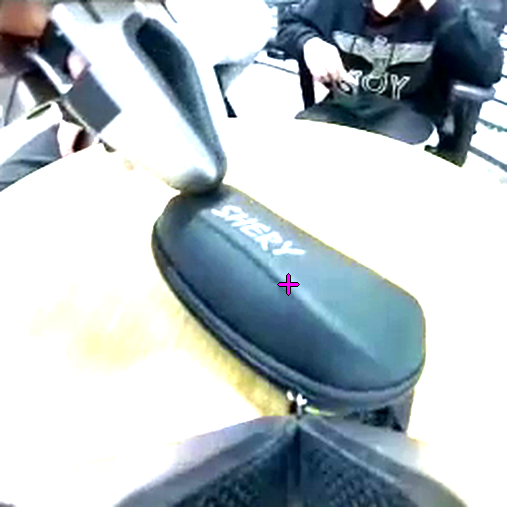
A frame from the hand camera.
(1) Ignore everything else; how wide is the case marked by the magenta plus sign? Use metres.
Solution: about 0.06 m
